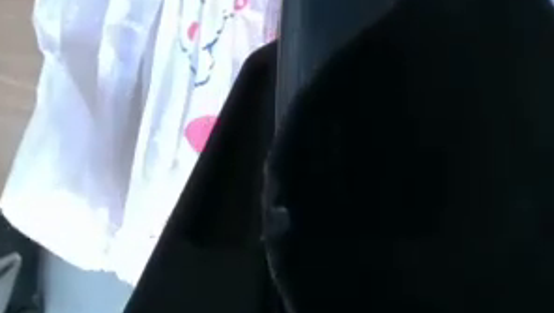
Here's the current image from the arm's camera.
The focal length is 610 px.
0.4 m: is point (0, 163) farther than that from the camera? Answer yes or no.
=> Yes
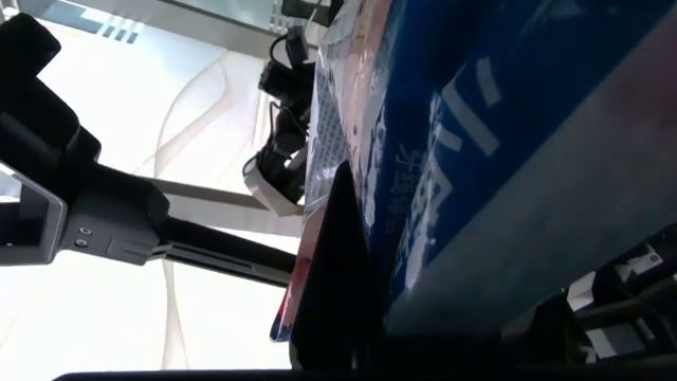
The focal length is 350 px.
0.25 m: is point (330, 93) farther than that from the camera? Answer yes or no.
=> No
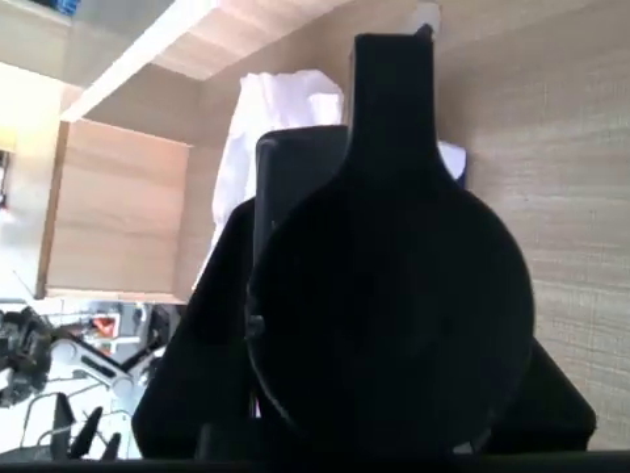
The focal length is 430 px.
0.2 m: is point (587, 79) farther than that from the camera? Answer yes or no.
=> Yes
